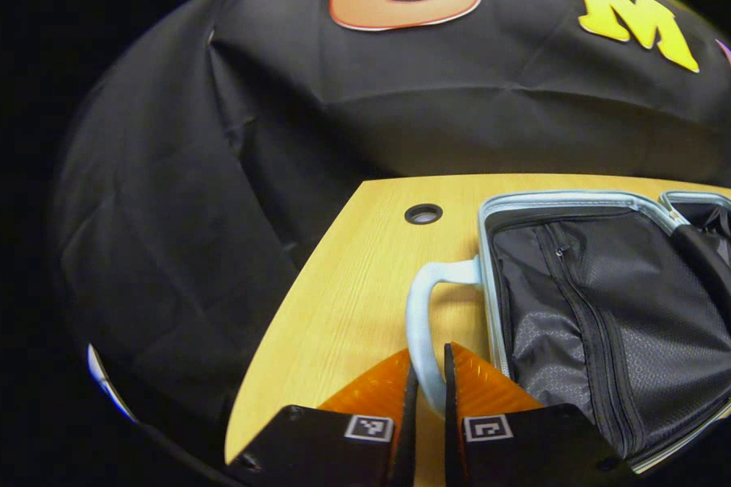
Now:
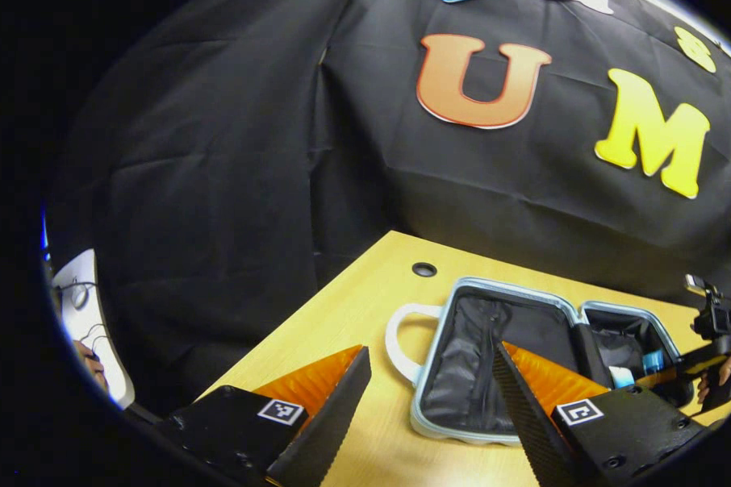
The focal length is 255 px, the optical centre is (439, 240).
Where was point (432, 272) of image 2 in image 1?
[436, 213]
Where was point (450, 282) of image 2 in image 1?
[469, 217]
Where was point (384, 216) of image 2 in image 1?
[346, 167]
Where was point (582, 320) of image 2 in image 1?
[679, 220]
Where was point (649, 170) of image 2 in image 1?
[646, 43]
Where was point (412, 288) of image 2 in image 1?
[418, 244]
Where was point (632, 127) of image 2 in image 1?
[607, 5]
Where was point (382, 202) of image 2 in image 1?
[338, 152]
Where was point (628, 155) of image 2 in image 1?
[617, 28]
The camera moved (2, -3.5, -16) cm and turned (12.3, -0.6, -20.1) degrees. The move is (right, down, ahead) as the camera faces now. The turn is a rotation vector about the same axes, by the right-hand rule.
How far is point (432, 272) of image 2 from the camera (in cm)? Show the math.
In image 1: (436, 213)
Lens distortion: small
With the camera's turn undone = (436, 213) rotated by (-12.3, 0.6, 20.1) degrees = (439, 268)
Parallax in x = 439 - 432 = 7 px, too small to triangulate
Estimated depth ≈ 49.0 cm
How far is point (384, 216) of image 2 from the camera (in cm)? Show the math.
In image 1: (346, 167)
Lens distortion: too large to triangulate
Estimated depth ≈ 62.7 cm
